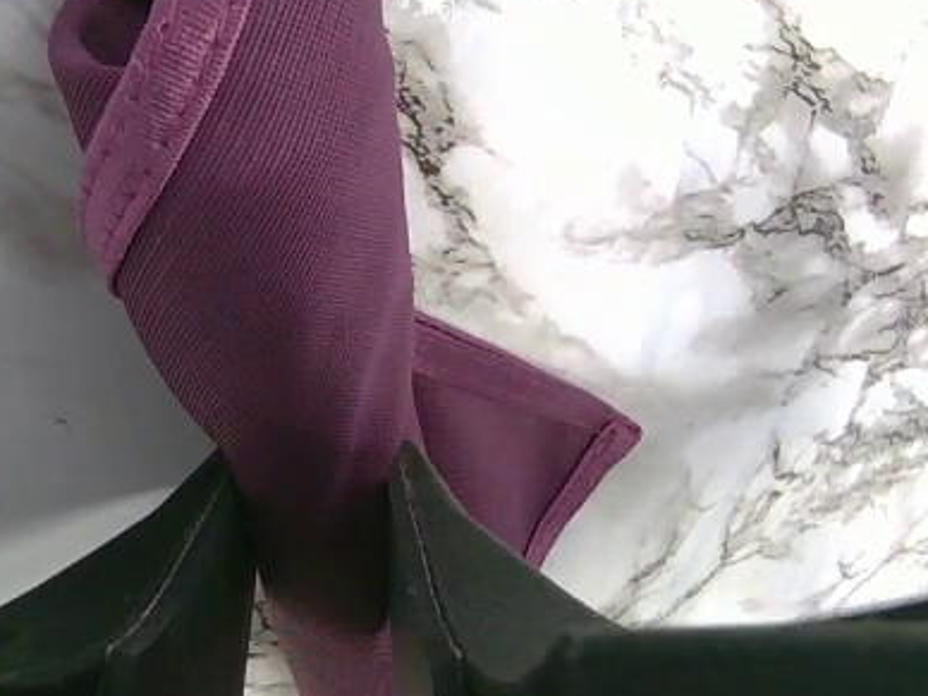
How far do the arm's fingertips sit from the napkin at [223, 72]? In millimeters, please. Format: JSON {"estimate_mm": 67}
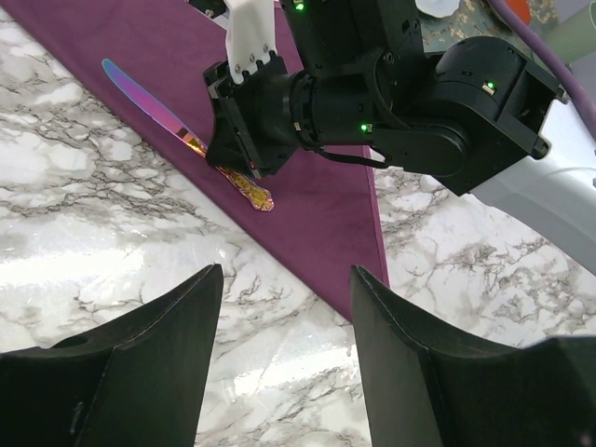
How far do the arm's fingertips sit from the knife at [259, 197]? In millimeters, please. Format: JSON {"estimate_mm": 265}
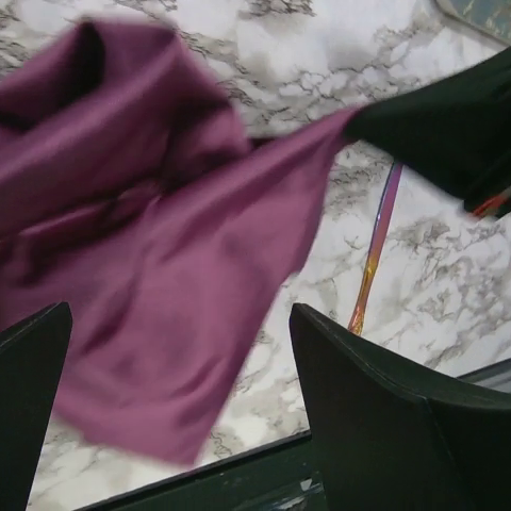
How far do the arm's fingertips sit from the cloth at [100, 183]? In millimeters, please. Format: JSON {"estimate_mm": 132}
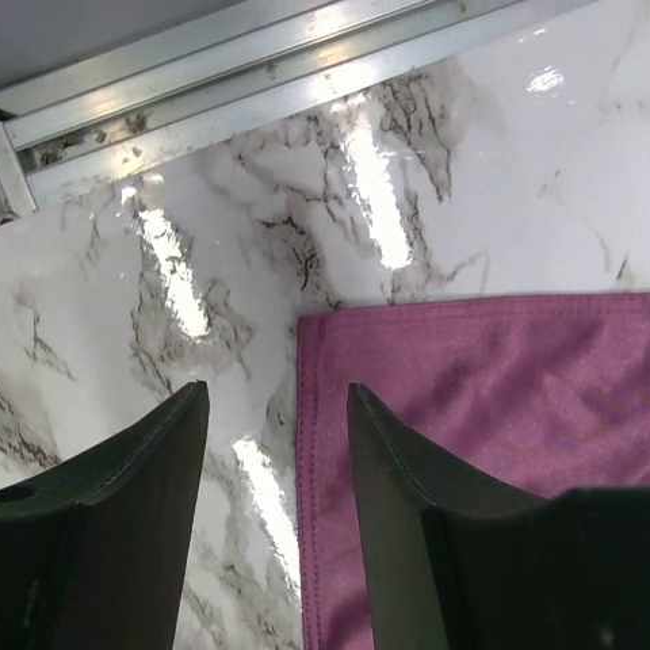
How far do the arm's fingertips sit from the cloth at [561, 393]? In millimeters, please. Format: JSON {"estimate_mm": 105}
